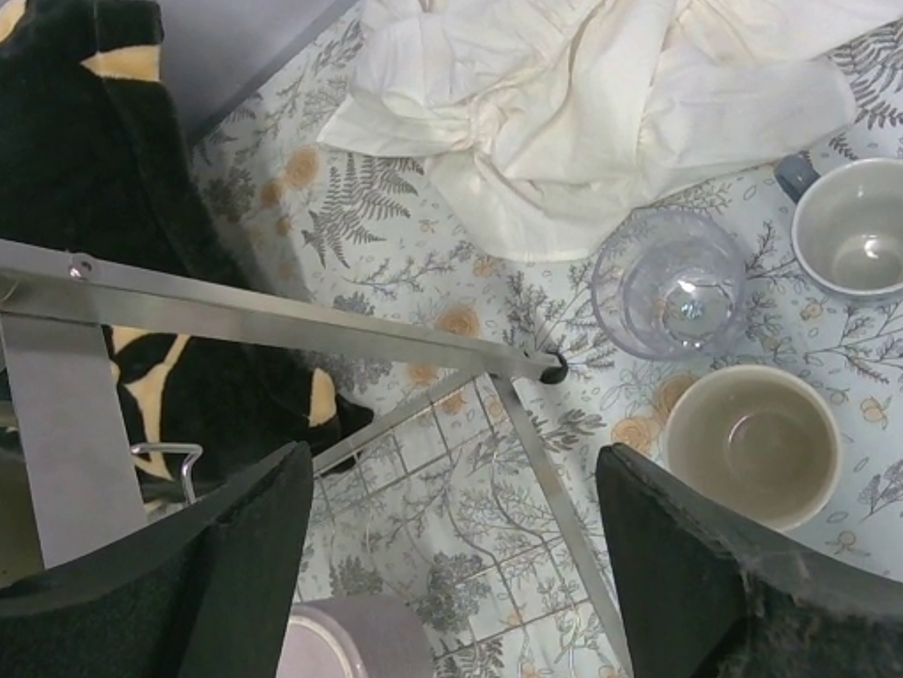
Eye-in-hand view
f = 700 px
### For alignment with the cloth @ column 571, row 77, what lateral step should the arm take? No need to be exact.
3 in right

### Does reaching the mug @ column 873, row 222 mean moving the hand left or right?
right

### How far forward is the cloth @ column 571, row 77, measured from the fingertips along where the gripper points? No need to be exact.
about 14 in

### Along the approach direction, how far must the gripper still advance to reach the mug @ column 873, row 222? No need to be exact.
about 9 in

